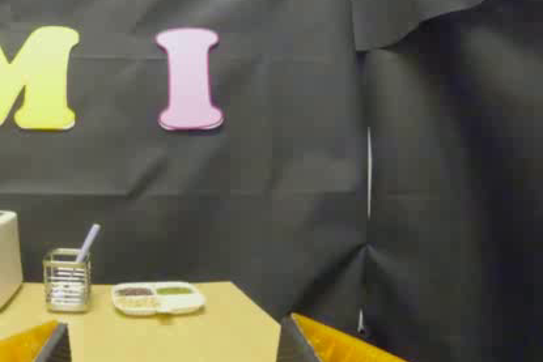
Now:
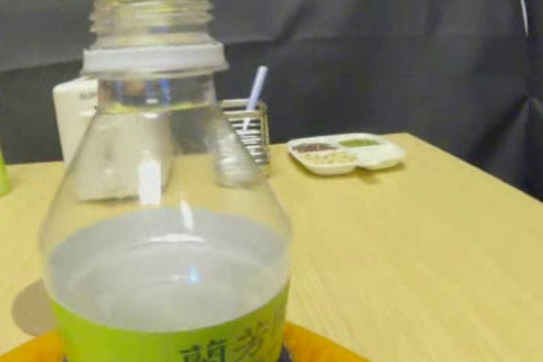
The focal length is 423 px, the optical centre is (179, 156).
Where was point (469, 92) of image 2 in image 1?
[302, 243]
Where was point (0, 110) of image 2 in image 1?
out of view
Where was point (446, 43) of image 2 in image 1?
[283, 199]
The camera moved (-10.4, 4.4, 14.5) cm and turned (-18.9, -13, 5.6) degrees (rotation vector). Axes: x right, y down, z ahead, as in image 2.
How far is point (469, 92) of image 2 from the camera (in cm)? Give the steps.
Match in image 1: (302, 243)
Lens distortion: too large to triangulate
Estimated depth ≈ 71.9 cm
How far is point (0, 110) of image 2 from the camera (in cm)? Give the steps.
Match in image 1: out of view, so can't triangulate
Estimated depth ≈ 80.6 cm
